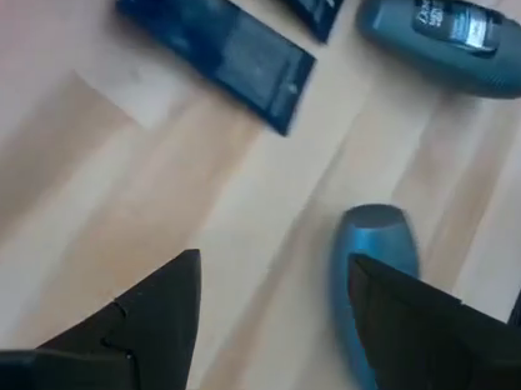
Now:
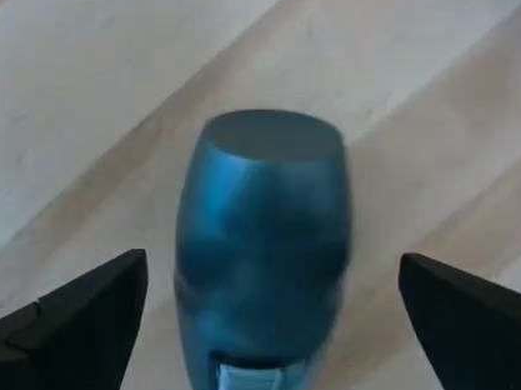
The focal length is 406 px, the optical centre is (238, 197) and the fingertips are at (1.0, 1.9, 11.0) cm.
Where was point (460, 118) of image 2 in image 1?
[421, 184]
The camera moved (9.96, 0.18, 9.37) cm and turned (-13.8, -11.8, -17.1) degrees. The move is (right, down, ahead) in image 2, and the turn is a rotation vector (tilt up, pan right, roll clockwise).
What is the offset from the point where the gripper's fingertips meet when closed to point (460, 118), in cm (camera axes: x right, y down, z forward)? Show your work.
Same point in image 1: (421, 184)
Lens distortion: small
With the camera's turn undone = (421, 184) rotated by (13.8, 11.8, 17.1) degrees = (549, 154)
Parallax in x = 549 - 460 = 89 px
Pixels from centre = 549 - 238 = 311 px
Depth = (focal length * move right - pixels from centre * move ahead) / parallax = (406 * 9.96 - 311 * 9.37) / 89 = (4043.76 - 2914.07) / 89 = 1129.69 / 89 = 12.7 cm
Right of the camera = (x - centre x) * depth / focal length = (460 - 238) * 12.7 / 406 = 6.9 cm
Down from the camera = (y - centre y) * depth / focal length = (118 - 197) * 12.7 / 406 = -2.5 cm
Offset = (right, down, depth) - fingertips = (6.9, -2.5, 12.7) - (1.0, 1.9, 11.0) = (5.9, -4.4, 1.7) cm
Between the fingers? no
